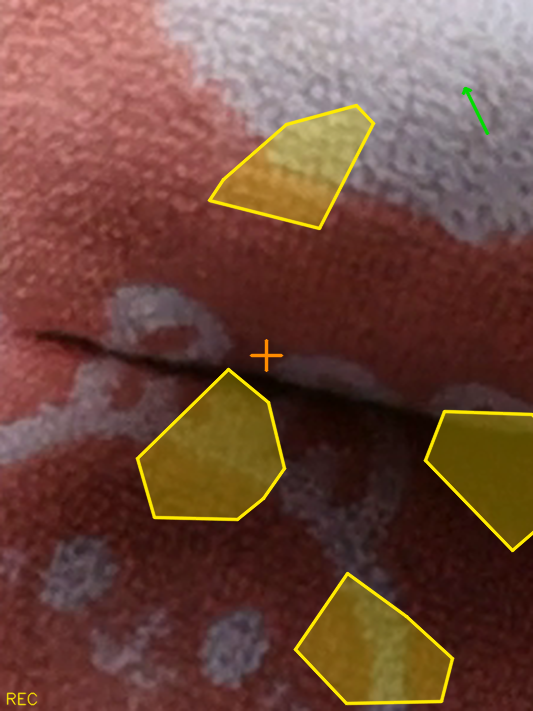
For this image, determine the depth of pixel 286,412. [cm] 8.2
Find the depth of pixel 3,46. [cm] 6.3
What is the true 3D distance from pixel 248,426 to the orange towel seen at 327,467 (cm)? 0.9
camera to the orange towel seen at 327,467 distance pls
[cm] 7.9
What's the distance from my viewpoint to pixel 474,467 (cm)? 8.3
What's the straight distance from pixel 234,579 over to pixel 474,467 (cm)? 2.9
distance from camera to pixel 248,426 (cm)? 8.0
